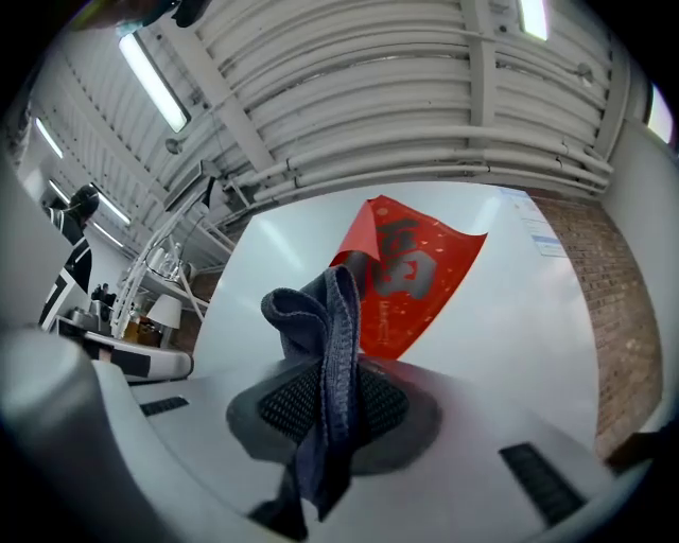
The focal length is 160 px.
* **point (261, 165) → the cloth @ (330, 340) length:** 174.2cm
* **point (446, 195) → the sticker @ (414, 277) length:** 14.3cm
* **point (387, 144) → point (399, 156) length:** 11.6cm
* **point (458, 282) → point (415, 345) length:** 6.3cm
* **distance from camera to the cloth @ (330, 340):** 9.4cm
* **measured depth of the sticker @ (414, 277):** 13.0cm
